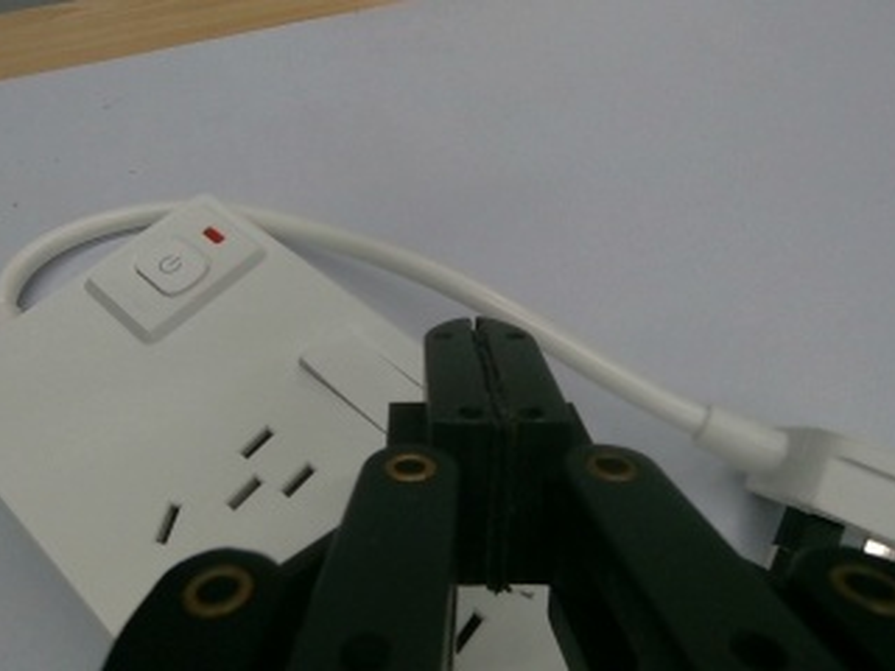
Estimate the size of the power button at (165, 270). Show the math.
Real span ≈ 1.3 cm
Edge pixels: (153, 283), (188, 247)
Span in pixels = √((188 − 153)² + (283 − 247)²) = 50 px
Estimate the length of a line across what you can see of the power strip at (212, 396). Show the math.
Real span ≈ 8.5 cm
Edge pixels: (25, 525), (355, 299)
Span in pixels = √((355 − 25)² + (525 − 299)²) = 400 px
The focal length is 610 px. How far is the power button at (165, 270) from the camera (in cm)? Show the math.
Depth = focal length × real span / span in pixels = 610 × 1.3 / 50 = 15.9 cm
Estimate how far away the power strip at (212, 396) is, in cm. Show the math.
Depth = focal length × real span / span in pixels = 610 × 8.5 / 400 = 13.0 cm
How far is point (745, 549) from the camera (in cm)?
14.4
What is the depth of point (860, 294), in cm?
18.6
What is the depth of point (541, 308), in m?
0.18
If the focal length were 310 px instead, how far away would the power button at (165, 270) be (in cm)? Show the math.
Depth = focal length × real span / span in pixels = 310 × 1.3 / 50 = 8.1 cm
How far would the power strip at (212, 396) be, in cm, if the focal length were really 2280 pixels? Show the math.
Depth = focal length × real span / span in pixels = 2280 × 8.5 / 400 = 48.5 cm
